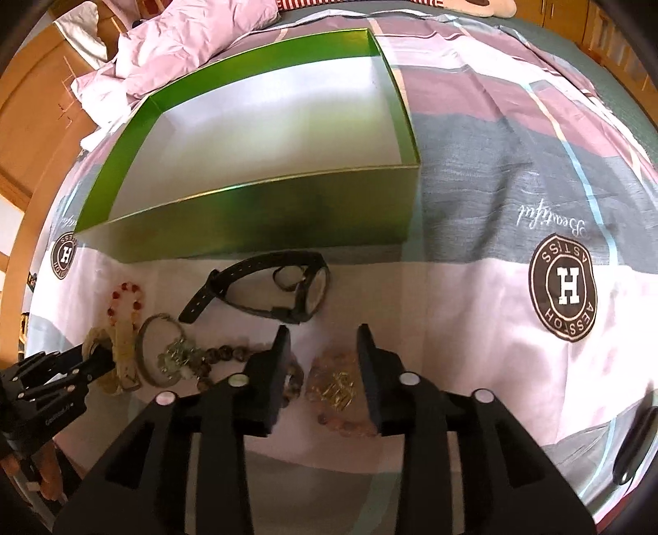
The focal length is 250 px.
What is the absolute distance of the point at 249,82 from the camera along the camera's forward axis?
22.0cm

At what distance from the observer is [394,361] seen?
0.089 metres

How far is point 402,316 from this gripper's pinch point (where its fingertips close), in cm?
4.8

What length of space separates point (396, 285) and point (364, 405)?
2.94 inches

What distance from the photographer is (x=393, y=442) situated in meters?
0.117

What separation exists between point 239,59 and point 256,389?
29.2 centimetres

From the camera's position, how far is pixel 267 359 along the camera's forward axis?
0.091 metres

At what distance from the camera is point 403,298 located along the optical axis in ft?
0.483

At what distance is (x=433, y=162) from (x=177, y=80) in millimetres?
294

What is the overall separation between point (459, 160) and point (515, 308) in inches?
4.80

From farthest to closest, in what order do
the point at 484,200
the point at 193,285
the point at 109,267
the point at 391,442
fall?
1. the point at 109,267
2. the point at 193,285
3. the point at 484,200
4. the point at 391,442

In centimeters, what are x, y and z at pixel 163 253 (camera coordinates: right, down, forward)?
(-13.5, -1.2, 18.0)

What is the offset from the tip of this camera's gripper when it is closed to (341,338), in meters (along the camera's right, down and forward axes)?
(0.009, 0.006, 0.017)

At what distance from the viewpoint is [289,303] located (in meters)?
0.160

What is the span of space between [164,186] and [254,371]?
0.801 ft

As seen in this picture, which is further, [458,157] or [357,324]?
[458,157]

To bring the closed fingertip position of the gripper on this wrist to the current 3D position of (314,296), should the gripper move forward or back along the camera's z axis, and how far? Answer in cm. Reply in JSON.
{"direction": "forward", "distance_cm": 2.8}

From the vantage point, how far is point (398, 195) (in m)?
0.112

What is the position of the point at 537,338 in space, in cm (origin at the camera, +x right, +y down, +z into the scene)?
(13.9, 4.6, 11.7)

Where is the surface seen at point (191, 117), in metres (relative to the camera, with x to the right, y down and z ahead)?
(-0.174, -0.195, 0.254)

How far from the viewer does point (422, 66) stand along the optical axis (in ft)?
0.767

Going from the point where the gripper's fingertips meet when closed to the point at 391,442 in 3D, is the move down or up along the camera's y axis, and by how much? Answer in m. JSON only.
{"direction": "down", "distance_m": 0.065}

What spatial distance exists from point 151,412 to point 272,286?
0.117 metres

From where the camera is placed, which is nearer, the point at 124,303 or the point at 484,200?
the point at 484,200

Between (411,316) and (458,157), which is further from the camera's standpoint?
(458,157)

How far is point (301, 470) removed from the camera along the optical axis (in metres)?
0.119

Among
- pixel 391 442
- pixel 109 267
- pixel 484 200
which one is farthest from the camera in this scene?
pixel 109 267
